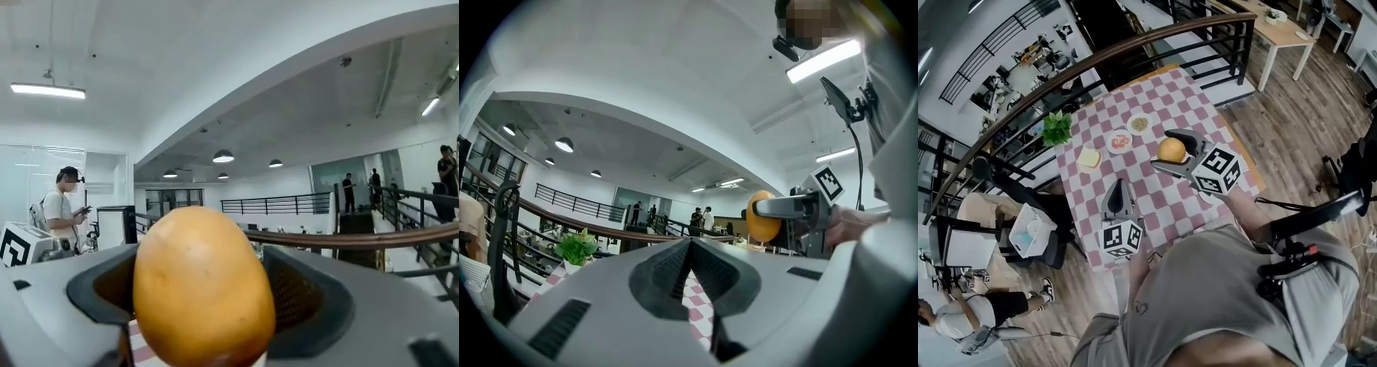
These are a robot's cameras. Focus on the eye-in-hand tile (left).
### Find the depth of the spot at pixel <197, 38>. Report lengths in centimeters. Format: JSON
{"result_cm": 143.9}

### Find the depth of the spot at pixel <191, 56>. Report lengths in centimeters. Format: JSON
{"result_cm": 155.0}

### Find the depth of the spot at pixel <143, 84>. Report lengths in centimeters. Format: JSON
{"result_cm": 242.7}

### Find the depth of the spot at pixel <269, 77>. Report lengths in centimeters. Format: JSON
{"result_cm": 99.2}

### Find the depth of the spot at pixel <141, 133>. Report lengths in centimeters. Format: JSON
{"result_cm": 276.0}

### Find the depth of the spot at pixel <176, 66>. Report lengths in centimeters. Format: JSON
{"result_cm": 178.4}

